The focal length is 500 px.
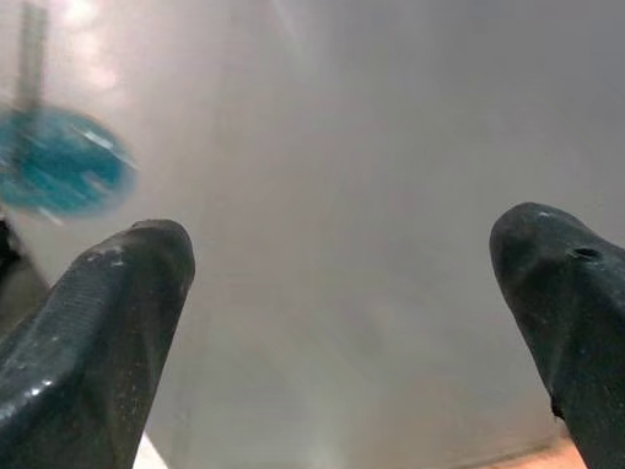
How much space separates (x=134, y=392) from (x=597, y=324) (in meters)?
0.07

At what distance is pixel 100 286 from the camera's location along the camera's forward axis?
6.6cm

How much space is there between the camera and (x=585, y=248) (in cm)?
7.5

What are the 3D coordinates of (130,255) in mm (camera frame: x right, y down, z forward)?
(-27, 3, 74)

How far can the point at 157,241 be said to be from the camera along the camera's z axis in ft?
0.28

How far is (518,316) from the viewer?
0.09 meters

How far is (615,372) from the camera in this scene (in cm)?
6.6

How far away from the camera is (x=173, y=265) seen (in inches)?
3.48

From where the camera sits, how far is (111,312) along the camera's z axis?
0.06 m

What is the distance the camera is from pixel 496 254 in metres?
0.10

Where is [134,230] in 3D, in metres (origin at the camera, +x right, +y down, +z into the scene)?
(-0.031, -0.001, 0.088)

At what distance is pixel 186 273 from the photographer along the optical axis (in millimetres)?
99

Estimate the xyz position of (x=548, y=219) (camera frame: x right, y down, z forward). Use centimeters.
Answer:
(4.1, -0.3, 8.7)
